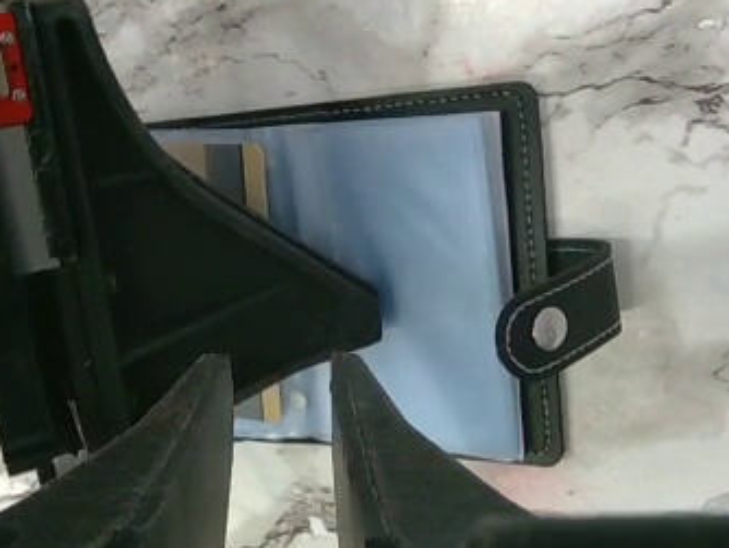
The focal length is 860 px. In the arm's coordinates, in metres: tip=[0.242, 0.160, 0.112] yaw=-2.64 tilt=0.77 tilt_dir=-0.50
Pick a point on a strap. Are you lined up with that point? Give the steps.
Strap: pixel (553, 324)
Where the gripper would land if it went straight down: (438, 268)
Offset right in the image ≈ 0.033 m
Offset up in the image ≈ -0.006 m
Image right, in the arm's axes = (cos(yaw), sin(yaw)) = (cos(-2.64), sin(-2.64)) = (-0.877, -0.481)
Image up, in the arm's axes = (-sin(yaw), cos(yaw)) = (0.481, -0.877)
Move = offset right × image right + offset up × image up = 0.033 × (-0.877, -0.481) + (-0.006) × (0.481, -0.877) = (-0.032, -0.011) m
Goal = tip + move = (0.242, 0.160) + (-0.032, -0.011) = (0.210, 0.149) m
Length of the move = √((-0.032)² + (-0.011)²) = 0.034 m
Lined up (within 0.02 m)? 0.034 ≥ 0.02, so no
